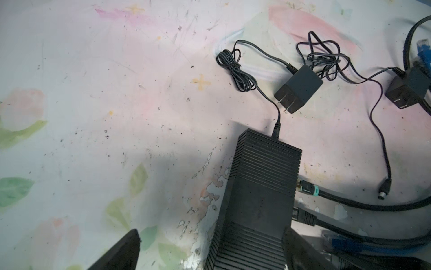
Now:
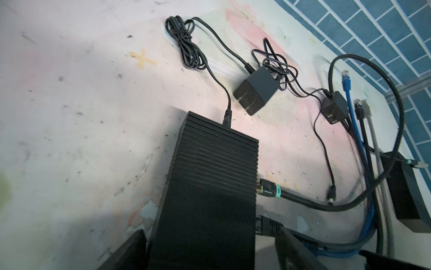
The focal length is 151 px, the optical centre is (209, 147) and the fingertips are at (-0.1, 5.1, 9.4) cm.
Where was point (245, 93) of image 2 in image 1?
[285, 95]
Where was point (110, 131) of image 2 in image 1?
[186, 139]
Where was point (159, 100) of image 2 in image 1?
[213, 112]
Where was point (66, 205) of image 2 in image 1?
[170, 183]
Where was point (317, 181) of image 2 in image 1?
[366, 173]
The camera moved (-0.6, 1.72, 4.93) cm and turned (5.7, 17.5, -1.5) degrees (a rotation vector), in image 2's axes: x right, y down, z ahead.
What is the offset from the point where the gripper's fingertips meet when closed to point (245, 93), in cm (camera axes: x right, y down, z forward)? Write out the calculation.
Same point in image 1: (285, 95)
Lens distortion: small
Corrected for the turn = (285, 95) rotated by (-5.7, -17.5, 1.5) degrees = (233, 117)
Disparity in y = 117 − 93 = 24 px
Pixels from centre = 117 − 147 = -30 px
Depth = (focal length × move down − pixels from centre × move ahead) ÷ disparity = (151 × 1.72 − (-30) × 4.93) ÷ 24 = (259.72 − (-147.9)) ÷ 24 = 407.62 ÷ 24 = 17.0 cm
Right of the camera ≈ 4.0 cm
Down from the camera ≈ -5.7 cm
From the fingertips = (right, down, depth) − fingertips = (4.0, -5.7, 17.0) − (-0.1, 5.1, 9.4) = (4.1, -10.8, 7.6) cm
Between the fingers? no
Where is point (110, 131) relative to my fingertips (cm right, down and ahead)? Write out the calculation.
Same point in image 1: (186, 139)
Lens distortion: small
Corrected for the turn = (186, 139) rotated by (-5.7, -17.5, 1.5) degrees = (135, 153)
Disparity in x = 135 − 110 = 25 px
Pixels from centre = 135 − 209 = -74 px
Depth = (focal length × move right − pixels from centre × move ahead) ÷ disparity = (151 × (-0.6) − (-74) × 4.93) ÷ 25 = (-90.6 − (-364.82)) ÷ 25 = 274.22 ÷ 25 = 11.0 cm
Right of the camera = (x − centre x) × depth ÷ focal length = (110 − 209) × 11.0 ÷ 151 = -7.2 cm
Down from the camera = (y − centre y) × depth ÷ focal length = (131 − 147) × 11.0 ÷ 151 = -1.2 cm
From the fingertips = (right, down, depth) − fingertips = (-7.2, -1.2, 11.0) − (-0.1, 5.1, 9.4) = (-7.1, -6.3, 1.6) cm
Between the fingers? no
